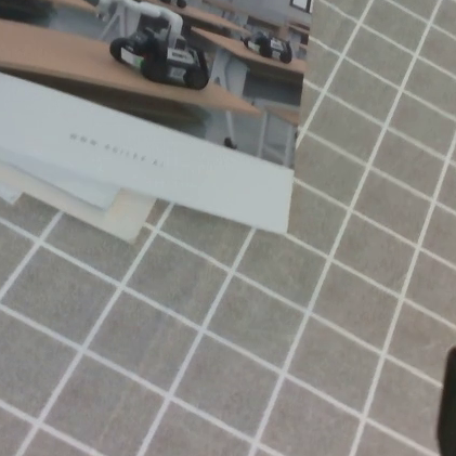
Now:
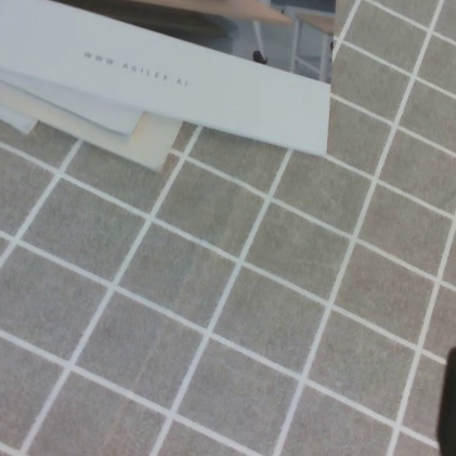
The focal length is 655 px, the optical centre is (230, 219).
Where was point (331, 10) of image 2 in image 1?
[297, 103]
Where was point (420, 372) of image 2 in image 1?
[364, 438]
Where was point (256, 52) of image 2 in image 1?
[227, 138]
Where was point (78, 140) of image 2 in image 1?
[59, 211]
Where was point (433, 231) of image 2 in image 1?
[381, 308]
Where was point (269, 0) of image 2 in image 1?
[241, 93]
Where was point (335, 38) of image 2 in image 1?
[299, 129]
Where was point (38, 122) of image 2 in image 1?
[23, 194]
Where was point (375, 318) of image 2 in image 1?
[324, 388]
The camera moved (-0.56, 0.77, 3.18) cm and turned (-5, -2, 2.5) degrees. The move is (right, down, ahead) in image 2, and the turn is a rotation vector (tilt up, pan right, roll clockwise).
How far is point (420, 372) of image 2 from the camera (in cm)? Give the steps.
Match in image 1: (364, 438)
Lens distortion: small
With the camera's turn undone = (364, 438) rotated by (5, 2, -2.5) degrees = (392, 371)
Parallax in x = 392 − 420 = -28 px
Pixels from centre = 392 − 230 = 162 px
Depth = (focal length × move right − pixels from centre × move ahead) ÷ parallax = (655 × (-0.56) − 162 × 3.18) ÷ (-28) = (-366.8 − 515.16) ÷ (-28) = -881.96 ÷ (-28) = 31.5 cm
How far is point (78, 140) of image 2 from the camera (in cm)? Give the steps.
Match in image 1: (59, 211)
Lens distortion: small
With the camera's turn undone = (59, 211) rotated by (5, 2, -2.5) degrees = (81, 161)
Parallax in y = 161 − 140 = 21 px
Pixels from centre = 161 − 219 = -58 px
Depth = (focal length × move down − pixels from centre × move ahead) ÷ parallax = (655 × 0.77 − (-58) × 3.18) ÷ 21 = (504.35 − (-184.44)) ÷ 21 = 688.79 ÷ 21 = 32.8 cm
